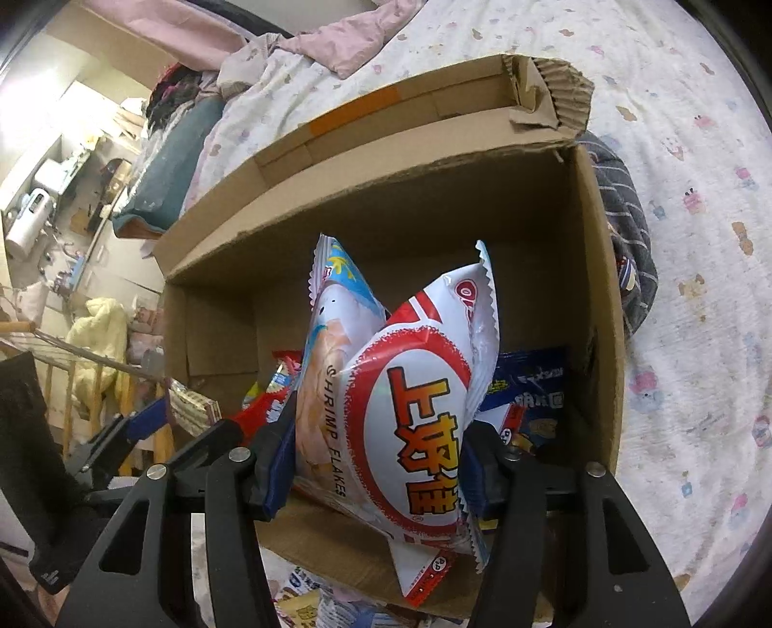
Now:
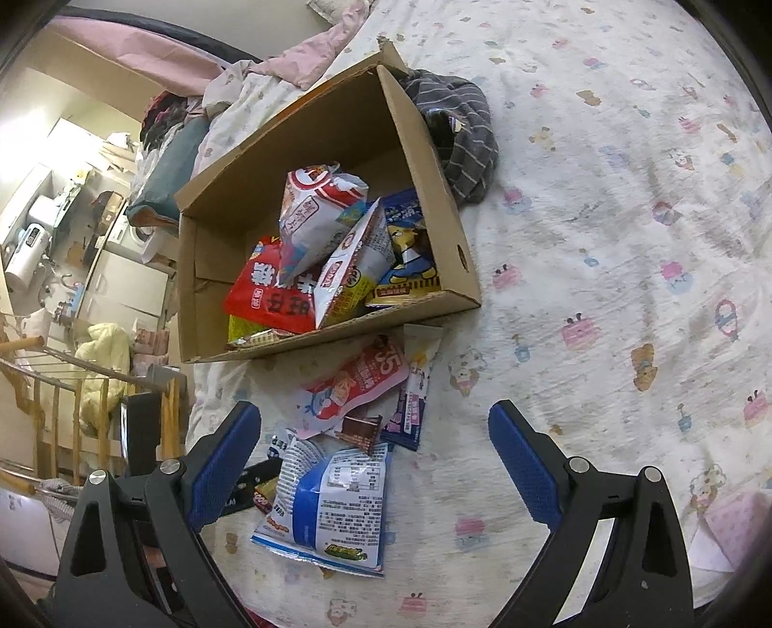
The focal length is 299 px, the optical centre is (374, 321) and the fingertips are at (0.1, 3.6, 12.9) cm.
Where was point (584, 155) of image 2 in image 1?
[727, 341]
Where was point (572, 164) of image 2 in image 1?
[713, 351]
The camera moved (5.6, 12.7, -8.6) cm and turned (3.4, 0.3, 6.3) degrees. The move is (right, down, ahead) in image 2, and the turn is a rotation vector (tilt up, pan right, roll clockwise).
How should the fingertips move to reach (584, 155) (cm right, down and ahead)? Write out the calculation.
Same point in image 1: (727, 341)
Lens distortion: too large to triangulate
Estimated depth ≈ 16.9 cm
Right of the camera ≈ 17.1 cm
Down from the camera ≈ -13.5 cm
Offset = (right, down, depth) − fingertips = (17.1, -13.5, 16.9) − (0.1, 3.6, 12.9) = (17.0, -17.1, 4.0) cm
Between the fingers? no
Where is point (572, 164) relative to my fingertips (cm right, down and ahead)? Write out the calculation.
Same point in image 1: (713, 351)
Lens distortion: too large to triangulate
Estimated depth ≈ 17.6 cm
Right of the camera ≈ 16.0 cm
Down from the camera ≈ -12.6 cm
Offset = (right, down, depth) − fingertips = (16.0, -12.6, 17.6) − (0.1, 3.6, 12.9) = (15.9, -16.2, 4.7) cm
Between the fingers? no
